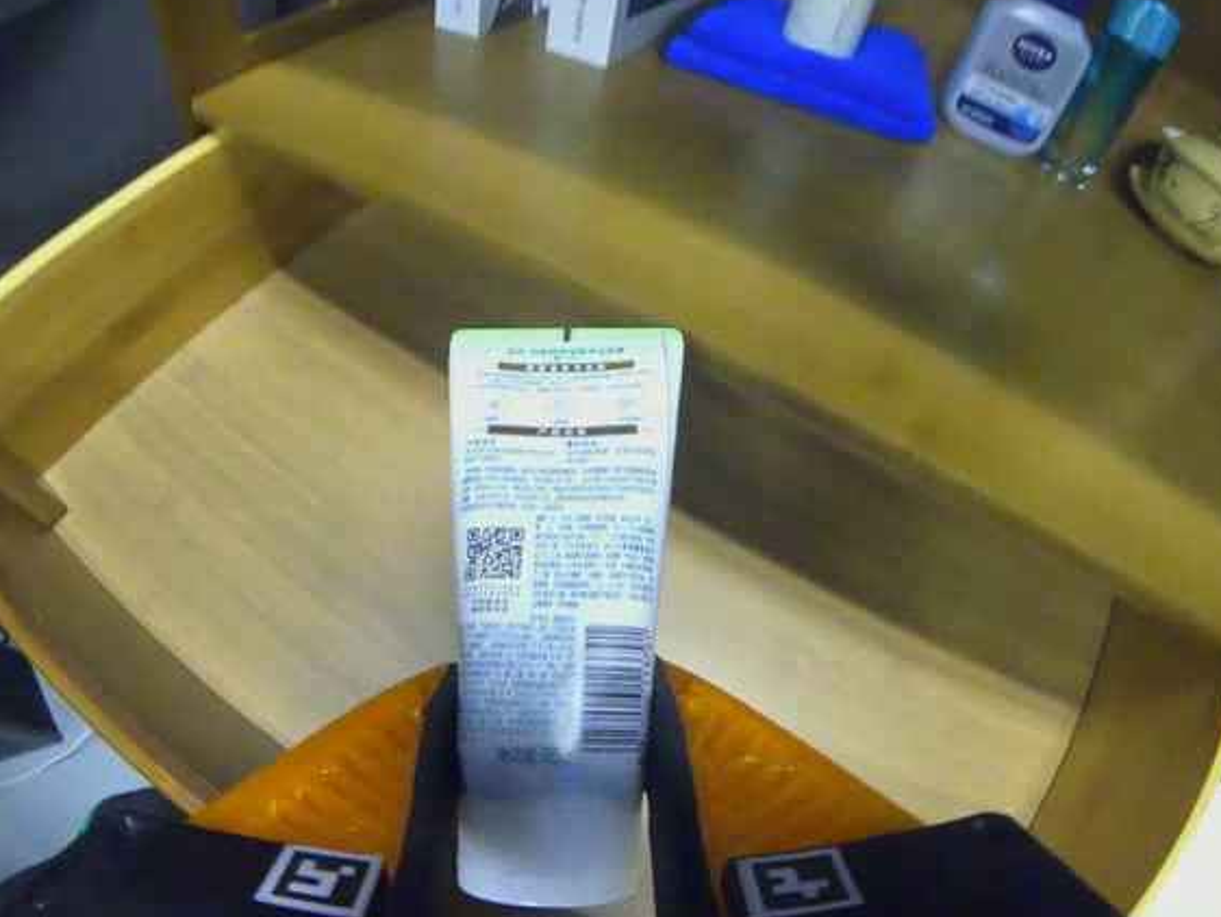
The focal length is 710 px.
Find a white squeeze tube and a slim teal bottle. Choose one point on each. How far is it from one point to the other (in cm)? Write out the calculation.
White squeeze tube: at (561, 561), depth: about 11.8 cm
Slim teal bottle: at (1113, 83), depth: about 24.4 cm
Difference in the image plane: about 34.4 cm
Depth difference = 24.4 - 11.8 = 12.6 cm
Distance = sqrt(difference in the image plane^2 + depth difference^2) = sqrt(34.4^2 + 12.6^2) = 36.6 cm
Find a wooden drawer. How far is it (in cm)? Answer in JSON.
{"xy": [207, 453], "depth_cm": 29.6}
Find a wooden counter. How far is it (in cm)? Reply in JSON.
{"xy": [772, 235], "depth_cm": 23.8}
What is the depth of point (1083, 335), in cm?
22.5
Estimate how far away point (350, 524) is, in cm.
28.0
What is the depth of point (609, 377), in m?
0.117
